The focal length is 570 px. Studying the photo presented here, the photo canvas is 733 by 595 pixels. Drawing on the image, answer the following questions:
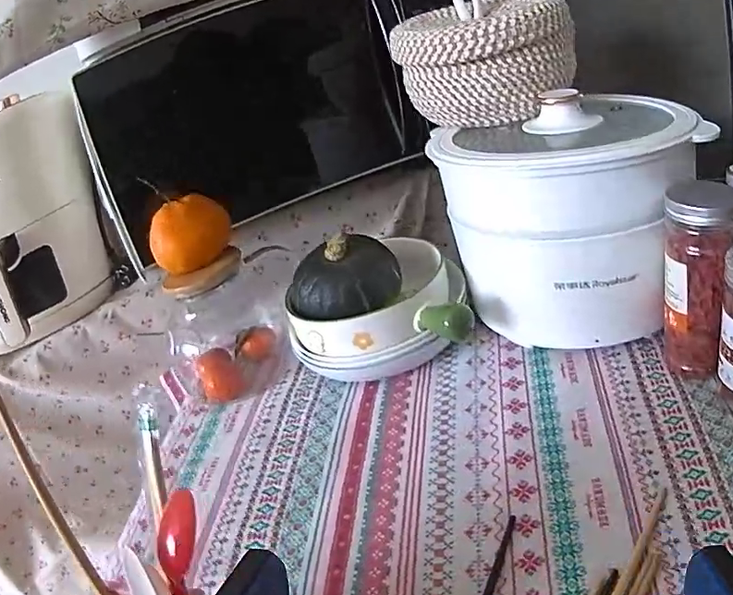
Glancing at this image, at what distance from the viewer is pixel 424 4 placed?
0.605m

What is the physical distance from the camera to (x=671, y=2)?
1.699ft

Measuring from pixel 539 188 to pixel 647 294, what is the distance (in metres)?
0.125

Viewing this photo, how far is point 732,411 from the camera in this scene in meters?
0.343

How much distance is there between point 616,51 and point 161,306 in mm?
645

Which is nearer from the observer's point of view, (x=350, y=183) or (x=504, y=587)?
(x=504, y=587)

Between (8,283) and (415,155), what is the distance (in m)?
0.502

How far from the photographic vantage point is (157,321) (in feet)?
2.230

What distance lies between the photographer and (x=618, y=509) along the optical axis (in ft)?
1.012

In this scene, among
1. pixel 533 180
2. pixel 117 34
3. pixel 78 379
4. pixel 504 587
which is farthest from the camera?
pixel 78 379

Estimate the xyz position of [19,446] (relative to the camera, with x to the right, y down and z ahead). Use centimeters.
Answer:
(-17.2, 6.1, 23.4)

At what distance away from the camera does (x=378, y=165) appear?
0.676 meters

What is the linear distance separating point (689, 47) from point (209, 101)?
0.522 metres

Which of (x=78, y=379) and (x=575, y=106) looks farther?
(x=78, y=379)

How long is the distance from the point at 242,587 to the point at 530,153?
356mm

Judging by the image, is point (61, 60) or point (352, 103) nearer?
point (352, 103)

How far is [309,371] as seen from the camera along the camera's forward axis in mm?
549

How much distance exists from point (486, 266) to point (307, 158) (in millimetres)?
288

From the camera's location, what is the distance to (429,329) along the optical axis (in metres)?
0.457

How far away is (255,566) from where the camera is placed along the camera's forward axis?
0.102m

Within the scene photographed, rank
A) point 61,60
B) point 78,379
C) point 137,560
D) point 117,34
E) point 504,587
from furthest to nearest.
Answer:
point 61,60
point 78,379
point 117,34
point 504,587
point 137,560

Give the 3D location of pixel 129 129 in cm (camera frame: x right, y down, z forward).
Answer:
(-25.7, -18.5, 55.6)

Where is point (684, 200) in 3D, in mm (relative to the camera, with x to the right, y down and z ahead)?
(207, -73, 336)
